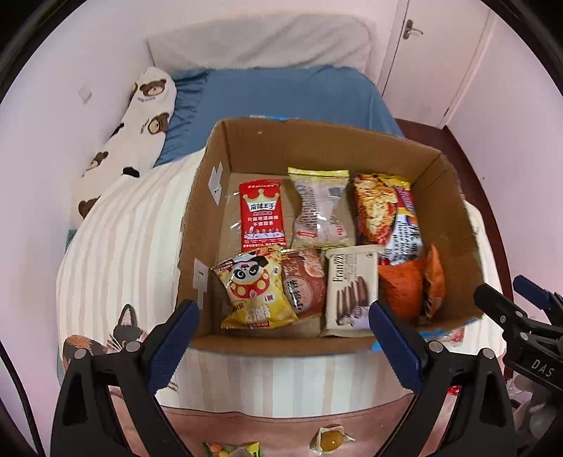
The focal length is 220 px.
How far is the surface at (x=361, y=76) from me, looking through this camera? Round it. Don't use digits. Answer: One hundred one centimetres.
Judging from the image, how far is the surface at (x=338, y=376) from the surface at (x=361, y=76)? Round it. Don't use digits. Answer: One hundred forty-nine centimetres.
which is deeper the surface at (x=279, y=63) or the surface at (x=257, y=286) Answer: The surface at (x=279, y=63).
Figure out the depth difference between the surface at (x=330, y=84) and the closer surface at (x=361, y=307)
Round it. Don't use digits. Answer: Seventy-four centimetres.
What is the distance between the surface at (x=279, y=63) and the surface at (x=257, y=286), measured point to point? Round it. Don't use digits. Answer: One hundred forty-three centimetres.
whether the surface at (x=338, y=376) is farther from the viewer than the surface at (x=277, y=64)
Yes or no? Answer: No.
